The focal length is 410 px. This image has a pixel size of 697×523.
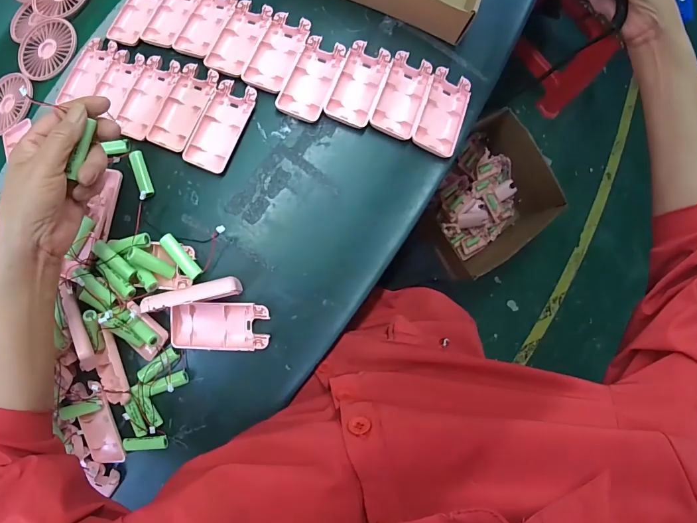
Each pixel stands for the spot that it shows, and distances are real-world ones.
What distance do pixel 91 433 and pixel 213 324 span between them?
0.194 metres

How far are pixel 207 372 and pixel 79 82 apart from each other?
1.177 ft

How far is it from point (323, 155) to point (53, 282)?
10.69 inches

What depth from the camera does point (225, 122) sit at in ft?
1.238

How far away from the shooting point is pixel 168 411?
0.368m

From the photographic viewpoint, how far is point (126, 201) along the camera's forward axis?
36.7cm

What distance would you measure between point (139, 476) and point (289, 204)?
338mm

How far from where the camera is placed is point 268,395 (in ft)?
1.258

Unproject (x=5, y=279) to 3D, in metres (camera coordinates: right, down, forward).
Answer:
(-0.222, 0.013, 0.200)

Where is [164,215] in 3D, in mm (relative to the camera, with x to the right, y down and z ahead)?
(-181, -46, 375)

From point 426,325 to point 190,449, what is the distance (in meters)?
0.290

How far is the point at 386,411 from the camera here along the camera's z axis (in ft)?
0.863

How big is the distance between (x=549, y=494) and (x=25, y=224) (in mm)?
347

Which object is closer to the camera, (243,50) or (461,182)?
(243,50)

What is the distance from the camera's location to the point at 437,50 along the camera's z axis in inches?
16.13

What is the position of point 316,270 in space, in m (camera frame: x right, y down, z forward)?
(-0.030, 0.008, 0.389)

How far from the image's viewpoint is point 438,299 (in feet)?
1.698

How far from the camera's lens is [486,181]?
3.646ft

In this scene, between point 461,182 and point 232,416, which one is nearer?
point 232,416

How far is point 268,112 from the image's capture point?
0.388 metres
